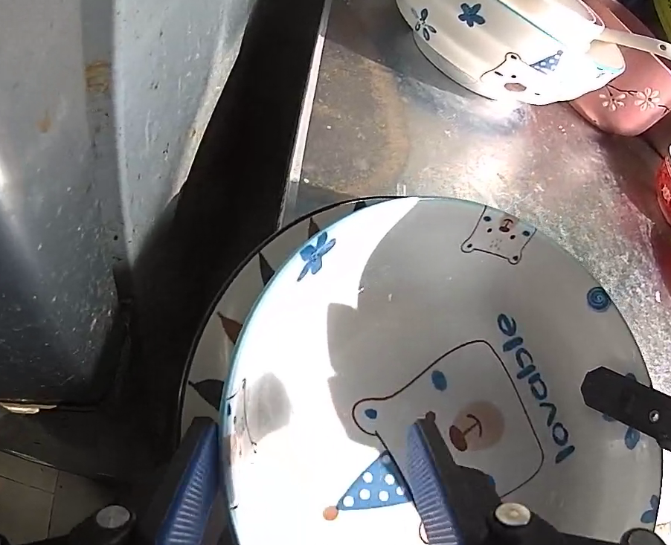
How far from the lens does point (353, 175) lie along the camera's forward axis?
0.774 feet

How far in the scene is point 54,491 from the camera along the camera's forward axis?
69.3 centimetres

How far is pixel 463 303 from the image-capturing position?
0.188m

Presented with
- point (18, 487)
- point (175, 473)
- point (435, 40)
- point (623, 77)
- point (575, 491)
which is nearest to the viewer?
point (175, 473)

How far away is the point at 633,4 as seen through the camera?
15.92 inches

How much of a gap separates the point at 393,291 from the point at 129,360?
116 mm

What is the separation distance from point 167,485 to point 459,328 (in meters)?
0.137

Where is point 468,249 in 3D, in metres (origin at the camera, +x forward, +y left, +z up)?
(0.185, -0.055, 0.010)

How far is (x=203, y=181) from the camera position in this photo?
0.284m

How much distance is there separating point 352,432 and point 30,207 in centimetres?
12.3

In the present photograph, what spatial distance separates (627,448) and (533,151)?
0.759ft

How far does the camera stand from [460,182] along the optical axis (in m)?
0.265

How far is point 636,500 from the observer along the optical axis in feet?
0.480

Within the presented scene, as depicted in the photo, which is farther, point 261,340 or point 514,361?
point 514,361

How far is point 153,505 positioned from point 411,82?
0.990 feet

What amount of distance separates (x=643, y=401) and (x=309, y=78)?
0.818 ft

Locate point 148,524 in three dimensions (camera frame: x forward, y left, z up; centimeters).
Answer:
(6.9, 3.4, -4.5)

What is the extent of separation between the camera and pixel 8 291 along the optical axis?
0.255 ft

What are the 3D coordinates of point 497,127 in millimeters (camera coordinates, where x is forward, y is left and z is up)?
(313, -120, 109)

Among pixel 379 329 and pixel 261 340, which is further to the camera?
pixel 379 329

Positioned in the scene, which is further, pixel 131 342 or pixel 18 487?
pixel 18 487

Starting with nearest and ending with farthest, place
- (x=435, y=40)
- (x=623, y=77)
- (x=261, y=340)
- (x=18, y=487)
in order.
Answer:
(x=261, y=340) < (x=435, y=40) < (x=623, y=77) < (x=18, y=487)

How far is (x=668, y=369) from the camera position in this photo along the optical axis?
10.56 inches
